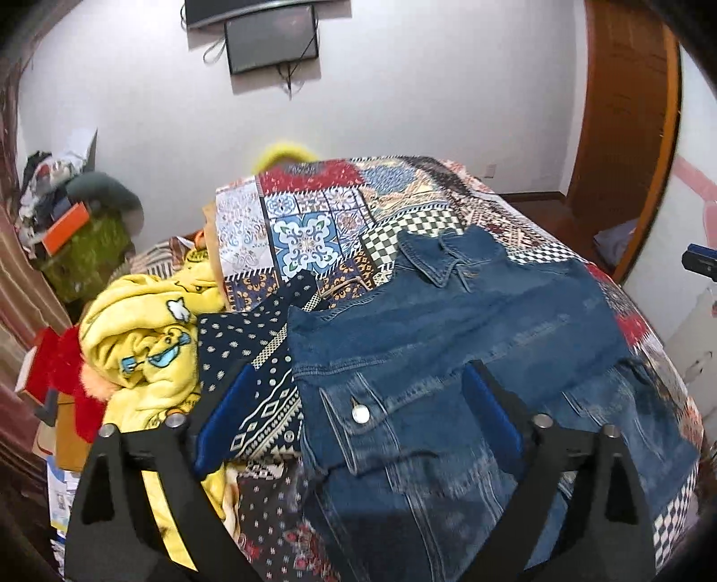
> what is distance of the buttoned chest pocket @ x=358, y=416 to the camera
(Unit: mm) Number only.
242
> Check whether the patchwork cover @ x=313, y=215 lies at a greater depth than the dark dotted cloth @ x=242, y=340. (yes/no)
yes
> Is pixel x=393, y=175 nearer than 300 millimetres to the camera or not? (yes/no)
no
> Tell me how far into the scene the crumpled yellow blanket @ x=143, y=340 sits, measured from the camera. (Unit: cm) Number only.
28.9
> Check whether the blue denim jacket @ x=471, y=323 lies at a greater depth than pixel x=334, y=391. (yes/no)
yes
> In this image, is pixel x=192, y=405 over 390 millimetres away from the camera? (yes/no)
no
